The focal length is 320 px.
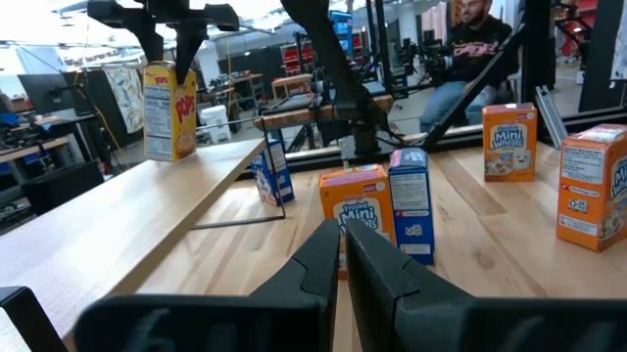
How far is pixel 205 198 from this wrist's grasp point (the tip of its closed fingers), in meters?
0.22

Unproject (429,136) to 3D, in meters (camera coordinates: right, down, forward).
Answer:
(0.262, -0.098, 0.728)

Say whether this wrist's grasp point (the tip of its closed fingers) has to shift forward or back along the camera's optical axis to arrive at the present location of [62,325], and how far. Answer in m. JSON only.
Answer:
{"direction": "forward", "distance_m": 0.049}

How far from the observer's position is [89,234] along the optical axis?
10.33 inches

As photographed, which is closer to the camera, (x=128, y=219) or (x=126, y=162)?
(x=128, y=219)

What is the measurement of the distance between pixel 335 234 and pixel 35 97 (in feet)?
15.06

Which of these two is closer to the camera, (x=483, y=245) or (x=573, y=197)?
(x=573, y=197)

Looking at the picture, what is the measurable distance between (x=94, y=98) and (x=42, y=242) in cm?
455.9

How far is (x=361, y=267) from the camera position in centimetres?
8.1

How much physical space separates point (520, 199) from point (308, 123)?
4.677 feet

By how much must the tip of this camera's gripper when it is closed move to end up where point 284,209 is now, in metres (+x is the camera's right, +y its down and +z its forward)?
(-0.068, 0.038, 0.481)

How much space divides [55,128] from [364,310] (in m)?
4.39

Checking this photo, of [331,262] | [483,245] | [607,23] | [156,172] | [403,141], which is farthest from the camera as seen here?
[607,23]

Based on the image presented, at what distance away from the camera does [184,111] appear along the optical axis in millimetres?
443

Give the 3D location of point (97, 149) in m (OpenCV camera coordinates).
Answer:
(-2.598, -0.354, 3.746)

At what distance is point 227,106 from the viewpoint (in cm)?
428.0

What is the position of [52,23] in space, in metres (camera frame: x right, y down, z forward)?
(-3.175, -1.872, 3.790)

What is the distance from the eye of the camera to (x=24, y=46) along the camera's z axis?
3685 millimetres

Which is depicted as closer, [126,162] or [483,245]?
[483,245]

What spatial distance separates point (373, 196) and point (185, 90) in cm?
29.8

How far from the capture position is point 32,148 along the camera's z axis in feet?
9.65

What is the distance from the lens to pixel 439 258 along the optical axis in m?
0.38

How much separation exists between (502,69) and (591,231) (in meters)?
0.45

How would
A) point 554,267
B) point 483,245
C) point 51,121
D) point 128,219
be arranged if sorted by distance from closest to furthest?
point 128,219 < point 554,267 < point 483,245 < point 51,121

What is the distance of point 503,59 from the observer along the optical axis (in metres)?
0.65

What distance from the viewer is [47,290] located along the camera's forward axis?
0.19 meters

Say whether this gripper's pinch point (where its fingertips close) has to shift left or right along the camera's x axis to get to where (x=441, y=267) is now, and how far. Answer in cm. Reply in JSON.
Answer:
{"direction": "right", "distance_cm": 13.6}
